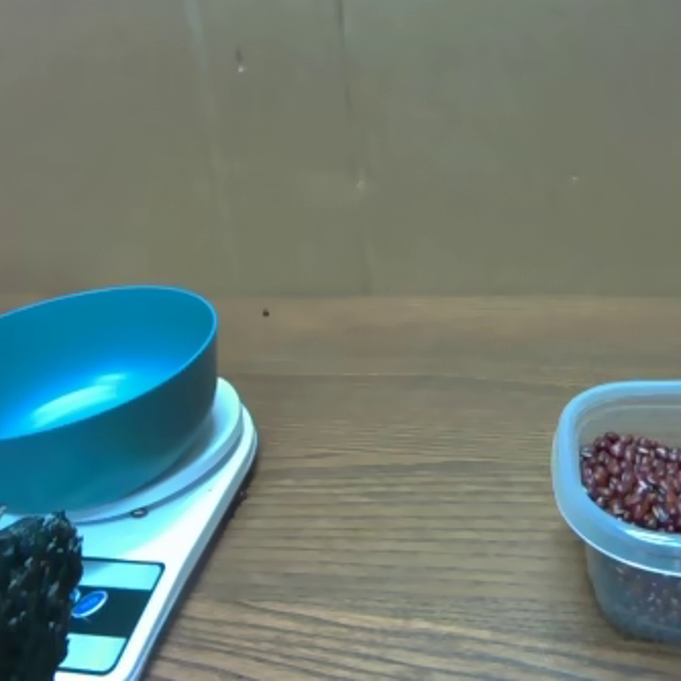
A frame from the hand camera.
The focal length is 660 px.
To slide the light blue bowl @ (x=39, y=386) to the nearest side edge of the photo, which way should it move, right or left?
=> left
Using clock directions with 12 straight ahead, is the light blue bowl @ (x=39, y=386) nearer 9 o'clock or 3 o'clock for someone behind the camera facing the same way?
=> 9 o'clock
